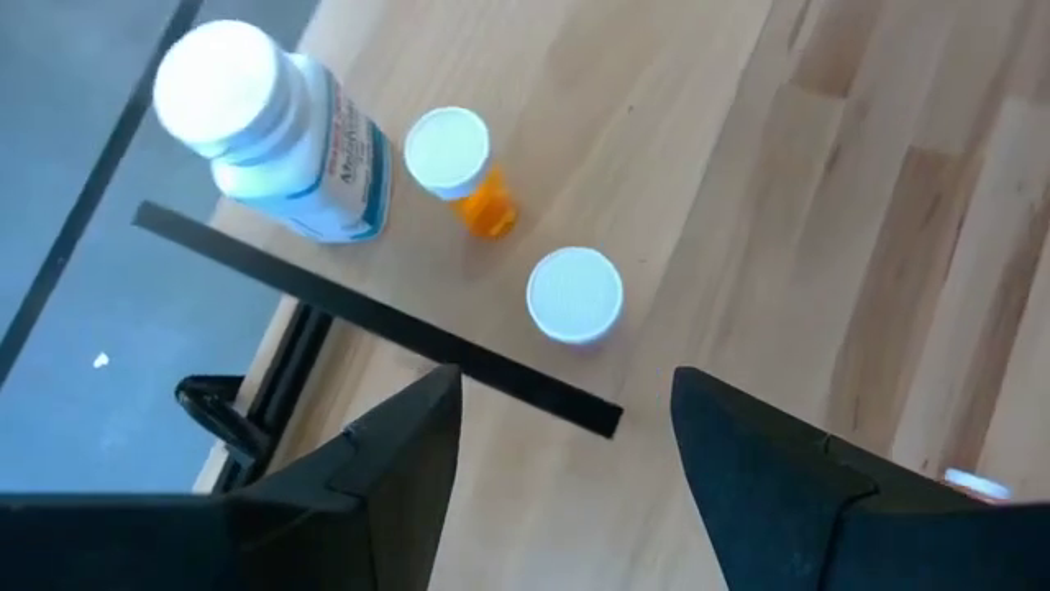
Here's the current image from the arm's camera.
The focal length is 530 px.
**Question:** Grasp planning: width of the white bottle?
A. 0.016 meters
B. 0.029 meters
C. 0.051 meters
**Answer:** C

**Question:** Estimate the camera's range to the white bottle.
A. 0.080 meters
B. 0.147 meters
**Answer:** B

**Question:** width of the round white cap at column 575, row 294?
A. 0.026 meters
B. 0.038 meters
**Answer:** A

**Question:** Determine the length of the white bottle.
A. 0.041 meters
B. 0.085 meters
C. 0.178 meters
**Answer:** B

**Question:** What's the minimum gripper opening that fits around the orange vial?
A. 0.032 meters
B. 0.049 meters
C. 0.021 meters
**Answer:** C

